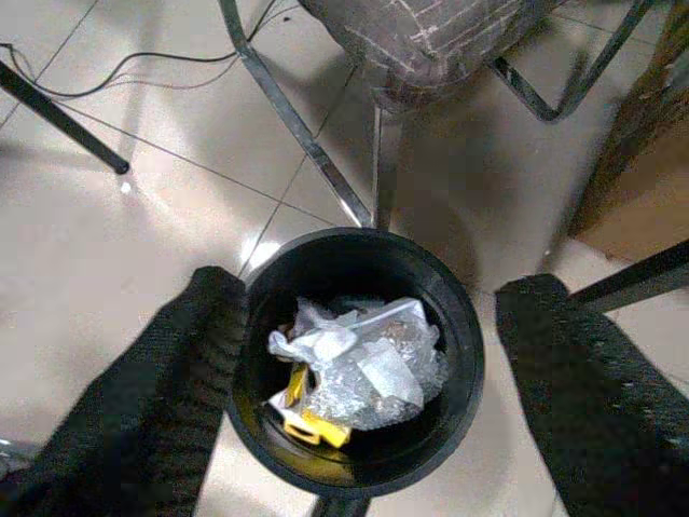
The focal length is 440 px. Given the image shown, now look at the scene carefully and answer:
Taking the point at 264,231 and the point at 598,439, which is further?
the point at 264,231

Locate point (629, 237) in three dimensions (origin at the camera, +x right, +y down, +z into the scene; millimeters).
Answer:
(367, -26, 563)

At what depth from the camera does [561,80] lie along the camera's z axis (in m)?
0.71

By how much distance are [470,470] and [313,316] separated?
0.991ft

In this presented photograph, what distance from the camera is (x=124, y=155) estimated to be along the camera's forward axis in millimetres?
742

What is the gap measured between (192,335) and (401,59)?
0.26 metres

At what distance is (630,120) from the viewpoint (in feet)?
2.05

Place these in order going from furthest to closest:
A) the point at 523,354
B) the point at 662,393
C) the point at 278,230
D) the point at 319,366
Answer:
the point at 278,230 → the point at 319,366 → the point at 523,354 → the point at 662,393

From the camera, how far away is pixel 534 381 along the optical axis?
0.09m

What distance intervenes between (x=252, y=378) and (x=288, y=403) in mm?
51

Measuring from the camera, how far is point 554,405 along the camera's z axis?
0.255ft

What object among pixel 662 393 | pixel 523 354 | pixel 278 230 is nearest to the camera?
pixel 662 393

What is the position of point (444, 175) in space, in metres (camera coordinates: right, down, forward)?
(0.157, -0.131, 0.687)

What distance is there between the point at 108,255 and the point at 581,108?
793mm

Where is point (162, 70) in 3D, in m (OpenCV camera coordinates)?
(-0.325, -0.335, 0.778)

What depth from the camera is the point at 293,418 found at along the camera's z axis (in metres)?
0.49

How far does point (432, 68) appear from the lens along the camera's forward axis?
0.29 meters

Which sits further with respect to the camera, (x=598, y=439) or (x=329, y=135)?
(x=329, y=135)

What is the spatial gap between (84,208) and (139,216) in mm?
97

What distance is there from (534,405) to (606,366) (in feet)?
0.08

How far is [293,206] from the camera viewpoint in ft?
2.28

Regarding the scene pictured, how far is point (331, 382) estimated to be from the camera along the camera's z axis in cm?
47.1

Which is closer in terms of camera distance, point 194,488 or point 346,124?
point 194,488
